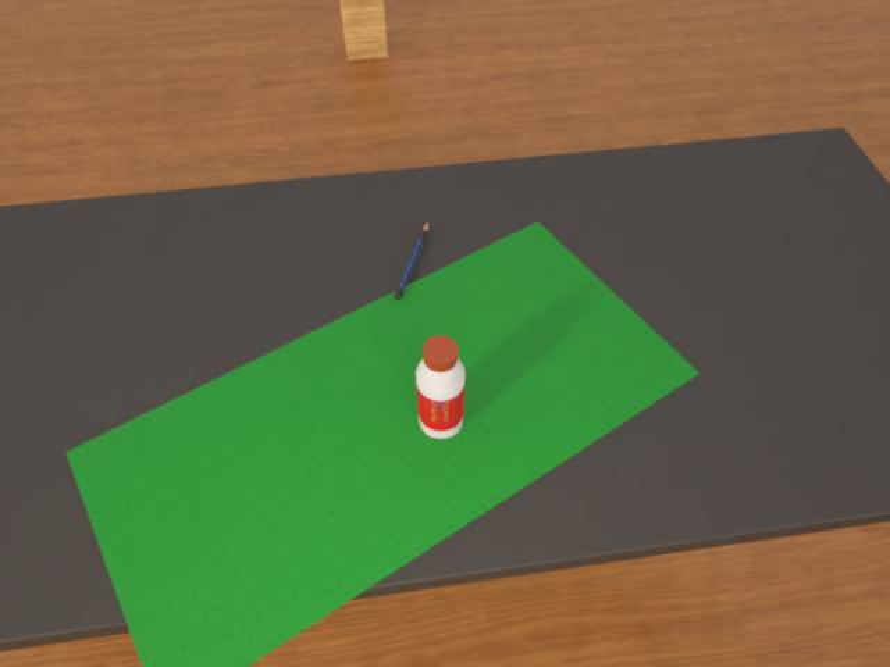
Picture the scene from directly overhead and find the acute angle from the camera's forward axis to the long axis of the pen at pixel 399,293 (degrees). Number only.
15
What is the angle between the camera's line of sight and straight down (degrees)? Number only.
37
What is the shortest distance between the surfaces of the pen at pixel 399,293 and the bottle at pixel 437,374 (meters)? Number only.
0.136
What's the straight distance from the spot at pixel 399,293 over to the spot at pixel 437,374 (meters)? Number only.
0.199
